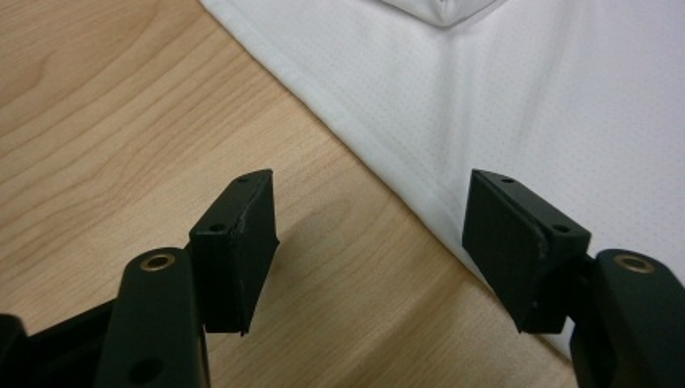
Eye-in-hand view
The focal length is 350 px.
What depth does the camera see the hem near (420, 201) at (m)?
The depth is 0.116 meters.
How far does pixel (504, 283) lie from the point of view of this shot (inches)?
2.9 inches, roughly.
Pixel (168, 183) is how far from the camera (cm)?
12.0 centimeters, roughly.
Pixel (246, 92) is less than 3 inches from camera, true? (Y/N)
N
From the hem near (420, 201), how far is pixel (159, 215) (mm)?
approx 86 millimeters
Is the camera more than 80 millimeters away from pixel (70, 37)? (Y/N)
Y
